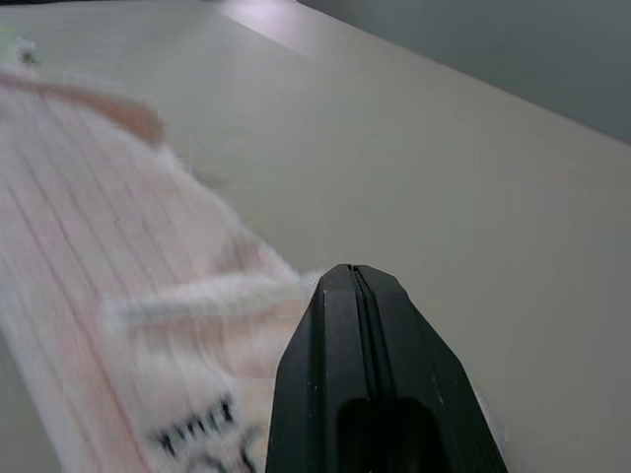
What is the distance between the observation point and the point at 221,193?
28.6 centimetres

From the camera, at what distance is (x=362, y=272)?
8.6 cm

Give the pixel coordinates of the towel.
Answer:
(118, 257)

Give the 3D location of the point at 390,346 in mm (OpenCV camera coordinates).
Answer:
(14, 19, 65)

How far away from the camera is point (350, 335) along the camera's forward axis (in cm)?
6.7

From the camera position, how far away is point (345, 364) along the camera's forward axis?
0.062 m

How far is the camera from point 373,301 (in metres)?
0.076

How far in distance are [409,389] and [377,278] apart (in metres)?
0.027

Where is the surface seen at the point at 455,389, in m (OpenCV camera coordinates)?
(0.023, 0.025, 0.062)

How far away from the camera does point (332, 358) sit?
6.3 cm

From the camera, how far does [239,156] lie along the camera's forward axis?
33.1cm

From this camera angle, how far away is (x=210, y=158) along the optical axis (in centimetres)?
32.2
